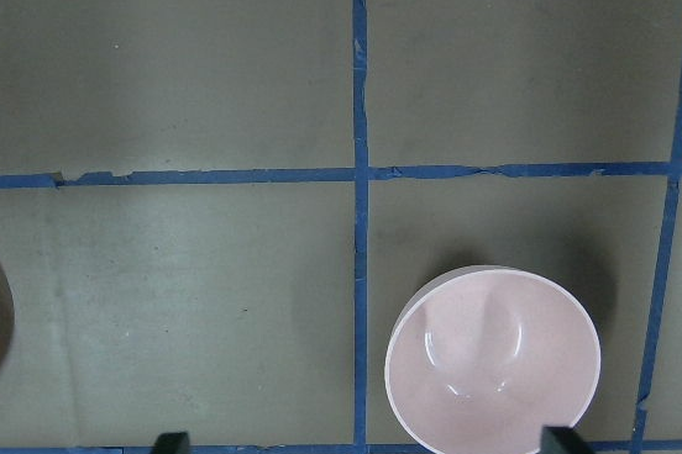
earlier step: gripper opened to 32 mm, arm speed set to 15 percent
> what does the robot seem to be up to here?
it looks like it's getting ready to pick up or move the pink container, though the photo alone doesn't make that certain.
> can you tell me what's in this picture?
a pale pink bowl or cup sits on a brownish-grey surface marked into a grid with blue tape, with dark gripper tips at the bottom edge and part of a dark rounded shape at the left.
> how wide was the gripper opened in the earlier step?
it was opened to 32 mm.
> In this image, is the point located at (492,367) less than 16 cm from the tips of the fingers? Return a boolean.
false
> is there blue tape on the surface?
yes, there is
